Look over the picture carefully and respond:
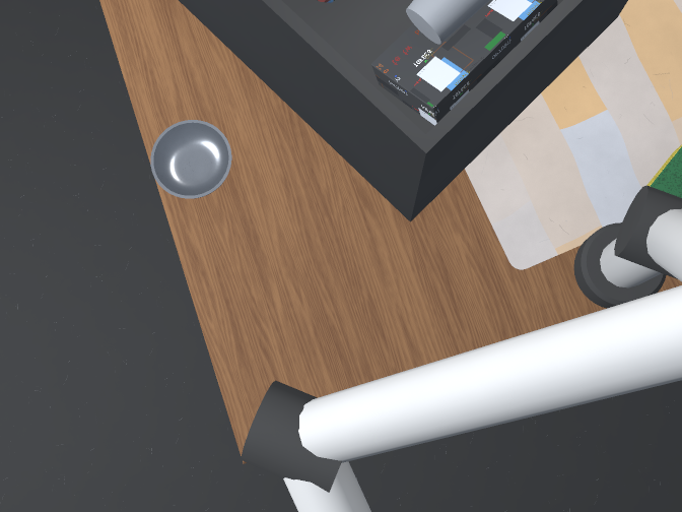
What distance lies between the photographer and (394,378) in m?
0.54

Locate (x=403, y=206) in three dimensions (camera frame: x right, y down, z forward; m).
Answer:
(0.060, -0.047, 0.821)

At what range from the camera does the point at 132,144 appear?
1634 millimetres

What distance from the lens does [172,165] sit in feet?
2.83

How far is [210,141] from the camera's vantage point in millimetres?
863

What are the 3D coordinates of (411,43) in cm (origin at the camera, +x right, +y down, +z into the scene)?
(6.9, -20.7, 84.1)

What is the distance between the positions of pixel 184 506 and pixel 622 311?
1206mm

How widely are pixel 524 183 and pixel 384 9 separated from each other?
230 millimetres

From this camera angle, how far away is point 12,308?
1580mm

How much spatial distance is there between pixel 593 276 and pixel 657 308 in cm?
36.8

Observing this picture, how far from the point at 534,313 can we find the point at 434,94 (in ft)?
0.75

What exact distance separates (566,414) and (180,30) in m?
0.98

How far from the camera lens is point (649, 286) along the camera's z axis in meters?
0.80

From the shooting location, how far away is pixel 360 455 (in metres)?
0.56

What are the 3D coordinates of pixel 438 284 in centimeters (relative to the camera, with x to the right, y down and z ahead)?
(9.5, 2.8, 83.7)

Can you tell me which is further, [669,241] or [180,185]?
[180,185]

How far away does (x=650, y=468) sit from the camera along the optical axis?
1495mm

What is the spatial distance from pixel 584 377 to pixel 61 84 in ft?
4.71

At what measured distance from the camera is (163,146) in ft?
2.81
